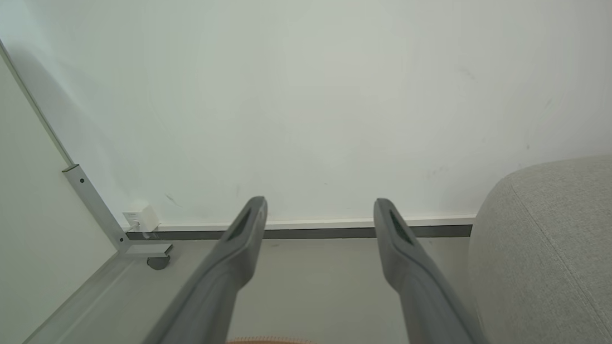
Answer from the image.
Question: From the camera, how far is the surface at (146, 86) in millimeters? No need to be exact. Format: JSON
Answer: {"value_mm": 748}

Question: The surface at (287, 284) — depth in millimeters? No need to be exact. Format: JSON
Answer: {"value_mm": 717}

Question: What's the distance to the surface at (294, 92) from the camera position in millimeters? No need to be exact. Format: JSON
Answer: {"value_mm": 651}

